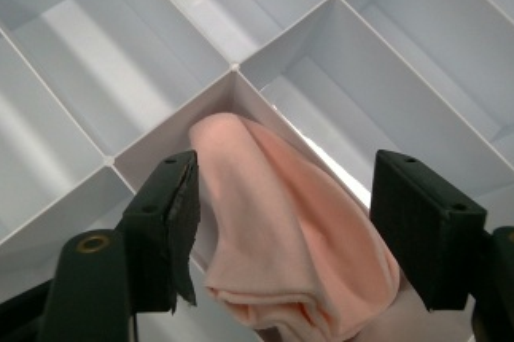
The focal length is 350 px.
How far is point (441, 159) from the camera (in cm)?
16.9
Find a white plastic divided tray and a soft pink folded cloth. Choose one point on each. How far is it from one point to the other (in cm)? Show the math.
White plastic divided tray: at (80, 56), depth ~ 18.4 cm
Soft pink folded cloth: at (295, 239), depth ~ 10.6 cm
Difference in the image plane ~ 13.2 cm
Depth difference = 18.4 - 10.6 = 7.8 cm
Straight-line distance = sqrt(difference in the image plane**2 + depth difference**2) = sqrt(13.2**2 + 7.8**2) = 15.3 cm
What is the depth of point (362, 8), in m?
0.206
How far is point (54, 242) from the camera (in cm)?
14.5
